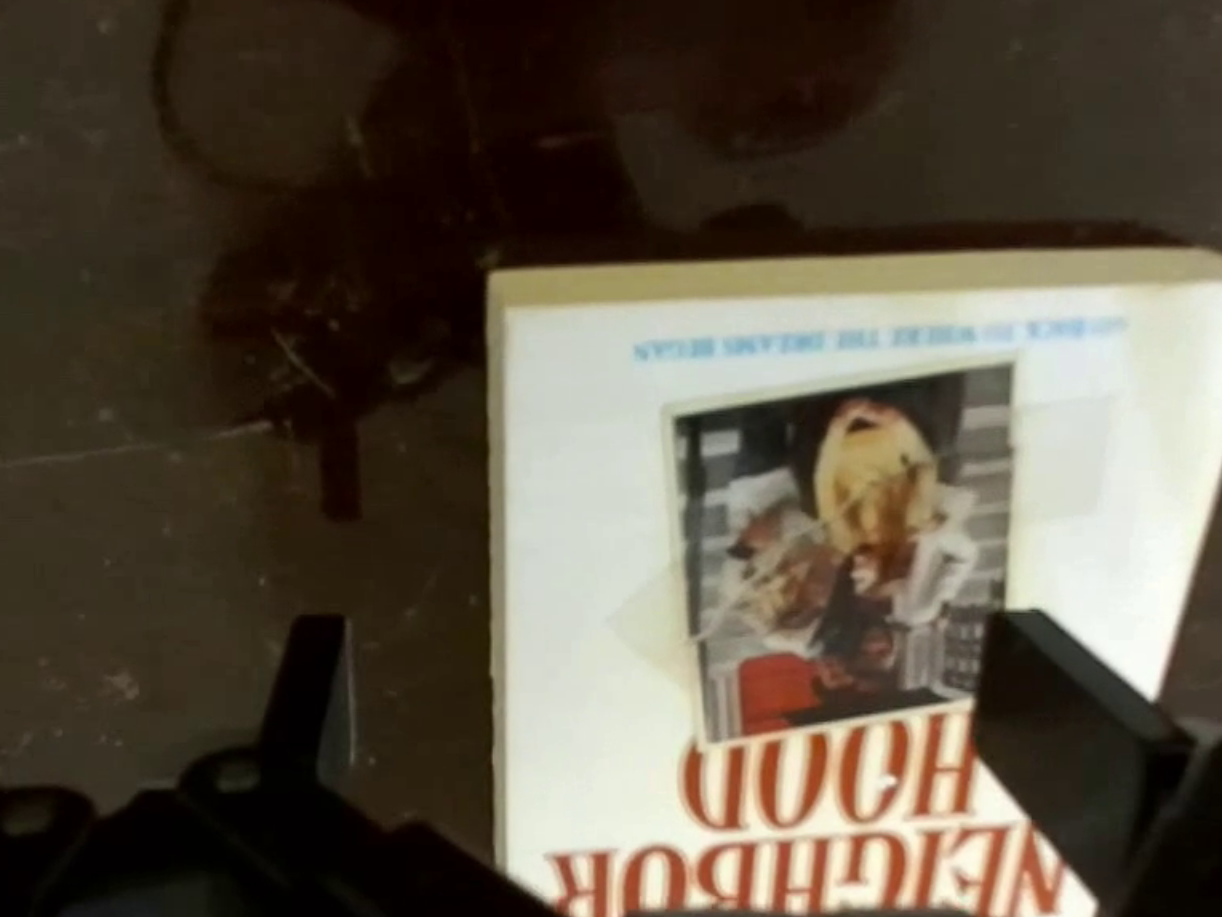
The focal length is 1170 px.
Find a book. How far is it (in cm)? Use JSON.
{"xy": [837, 453], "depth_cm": 16.4}
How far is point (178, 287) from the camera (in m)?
0.168
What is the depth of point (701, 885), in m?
0.194
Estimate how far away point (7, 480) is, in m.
0.181
